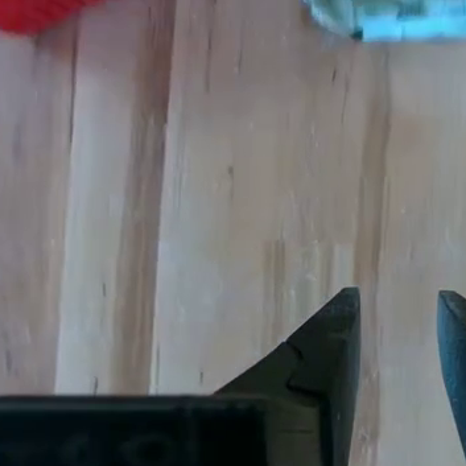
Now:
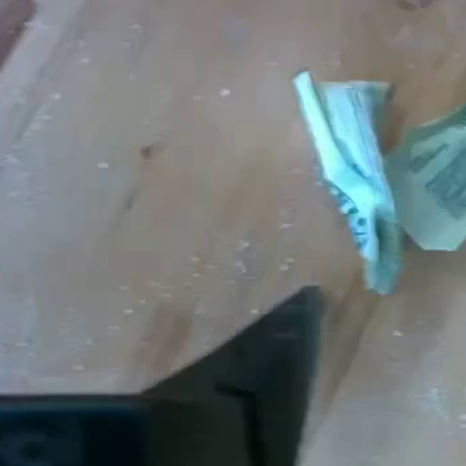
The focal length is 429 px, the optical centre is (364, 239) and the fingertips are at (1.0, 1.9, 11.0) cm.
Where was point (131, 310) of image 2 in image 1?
[252, 248]
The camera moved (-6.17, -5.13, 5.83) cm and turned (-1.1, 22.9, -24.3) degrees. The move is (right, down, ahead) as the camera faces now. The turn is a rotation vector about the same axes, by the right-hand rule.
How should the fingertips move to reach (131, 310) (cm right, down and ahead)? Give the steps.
Same point in image 1: (252, 248)
Lens distortion: small
With the camera's turn undone = (252, 248) rotated by (1.1, -22.9, 24.3) degrees = (51, 142)
Parallax in y = 142 - 310 = -168 px
Pixels from centre = 142 - 239 = -97 px
Depth = (focal length · move down - pixels from centre · move ahead) / parallax = (429 · (-5.13) - (-97) · 5.83) / (-168) = (-2200.77 - (-565.51)) / (-168) = -1635.26 / (-168) = 9.7 cm
Right of the camera = (x - centre x) · depth / focal length = (131 - 364) · 9.7 / 429 = -5.3 cm
Down from the camera = (y - centre y) · depth / focal length = (310 - 239) · 9.7 / 429 = 1.6 cm
From the fingertips = (right, down, depth) - fingertips = (-5.3, 1.6, 9.7) - (1.0, 1.9, 11.0) = (-6.3, -0.3, -1.3) cm
Is that point where the fingertips would close? no
